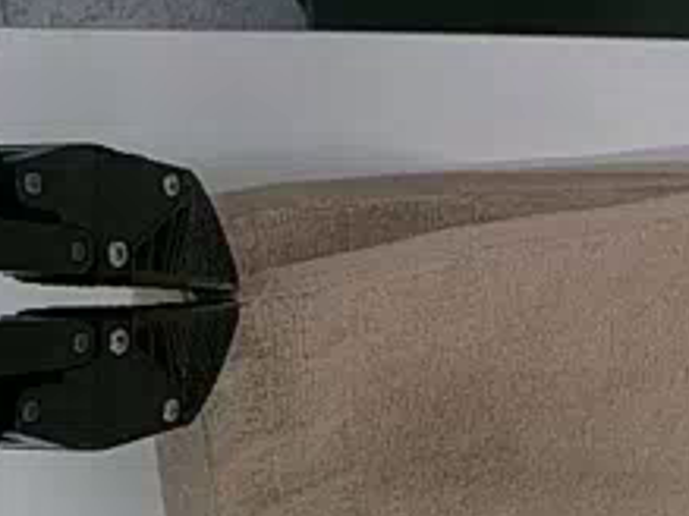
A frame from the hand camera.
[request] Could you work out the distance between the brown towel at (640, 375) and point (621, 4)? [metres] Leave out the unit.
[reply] 0.594
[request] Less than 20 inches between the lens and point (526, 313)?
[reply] Yes
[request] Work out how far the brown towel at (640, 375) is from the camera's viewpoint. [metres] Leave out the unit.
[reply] 0.267
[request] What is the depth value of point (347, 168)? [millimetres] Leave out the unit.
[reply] 251
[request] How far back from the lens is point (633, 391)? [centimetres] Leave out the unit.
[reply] 26.7
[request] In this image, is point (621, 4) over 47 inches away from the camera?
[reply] No
